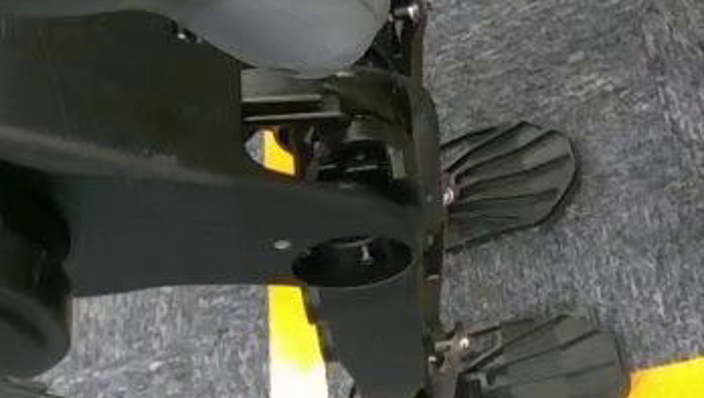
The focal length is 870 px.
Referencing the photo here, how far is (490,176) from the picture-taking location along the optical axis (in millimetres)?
767

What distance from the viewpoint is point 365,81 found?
1.066ft

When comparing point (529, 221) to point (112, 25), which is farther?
point (529, 221)

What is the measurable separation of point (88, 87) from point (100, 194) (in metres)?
0.032

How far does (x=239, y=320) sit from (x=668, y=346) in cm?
44.4

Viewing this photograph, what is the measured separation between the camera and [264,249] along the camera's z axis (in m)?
0.322

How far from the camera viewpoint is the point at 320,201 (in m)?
0.303

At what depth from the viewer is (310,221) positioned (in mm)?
312

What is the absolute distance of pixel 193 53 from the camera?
0.290m

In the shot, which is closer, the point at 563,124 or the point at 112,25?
the point at 112,25

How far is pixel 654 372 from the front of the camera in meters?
0.652

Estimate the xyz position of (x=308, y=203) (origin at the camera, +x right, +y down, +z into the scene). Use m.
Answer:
(-0.015, 0.002, 0.301)

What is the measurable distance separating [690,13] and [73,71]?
61.6cm

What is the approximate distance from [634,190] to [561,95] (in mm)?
120

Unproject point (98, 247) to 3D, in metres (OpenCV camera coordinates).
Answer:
(-0.085, 0.017, 0.295)

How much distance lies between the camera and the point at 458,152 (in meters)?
0.796

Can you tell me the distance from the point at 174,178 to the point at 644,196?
52.4cm

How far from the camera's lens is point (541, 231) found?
745mm

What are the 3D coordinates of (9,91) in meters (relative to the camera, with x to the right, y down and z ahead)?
(-0.096, -0.030, 0.249)

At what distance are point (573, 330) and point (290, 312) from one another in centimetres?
30.8
